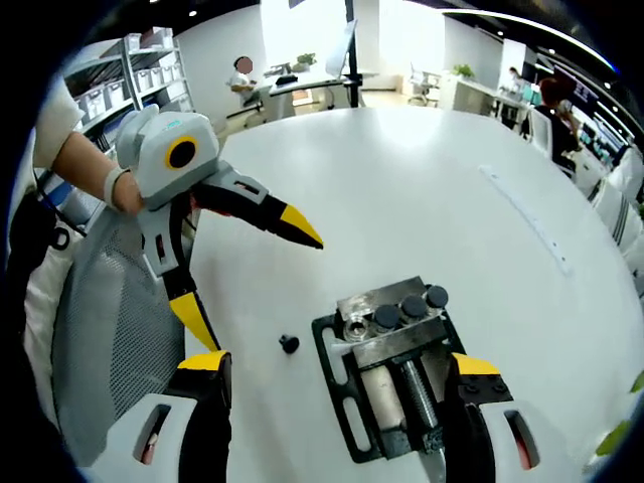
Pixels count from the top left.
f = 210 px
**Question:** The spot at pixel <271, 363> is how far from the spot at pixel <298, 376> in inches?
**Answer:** Around 1.2 inches, point to point.

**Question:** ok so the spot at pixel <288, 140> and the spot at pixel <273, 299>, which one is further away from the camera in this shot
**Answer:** The spot at pixel <288, 140> lies farther out.

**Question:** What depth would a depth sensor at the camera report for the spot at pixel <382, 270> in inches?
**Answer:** 9.5 inches or so.

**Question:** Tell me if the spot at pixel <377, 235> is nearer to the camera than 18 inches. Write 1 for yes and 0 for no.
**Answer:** 1

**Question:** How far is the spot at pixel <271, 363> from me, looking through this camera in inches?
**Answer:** Roughly 7.4 inches from the viewpoint.

